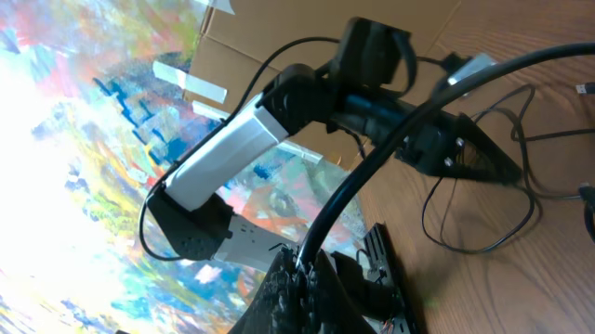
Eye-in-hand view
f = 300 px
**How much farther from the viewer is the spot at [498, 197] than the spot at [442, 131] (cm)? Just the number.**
17.0

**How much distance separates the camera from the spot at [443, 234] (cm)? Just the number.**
53.4

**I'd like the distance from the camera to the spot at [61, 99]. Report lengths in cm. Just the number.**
92.8

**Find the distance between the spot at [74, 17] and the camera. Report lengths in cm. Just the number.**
82.3

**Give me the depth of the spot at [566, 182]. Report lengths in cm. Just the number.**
37.7

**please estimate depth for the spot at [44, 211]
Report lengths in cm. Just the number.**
112.0

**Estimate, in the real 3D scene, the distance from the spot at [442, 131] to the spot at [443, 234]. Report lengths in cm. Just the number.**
31.6

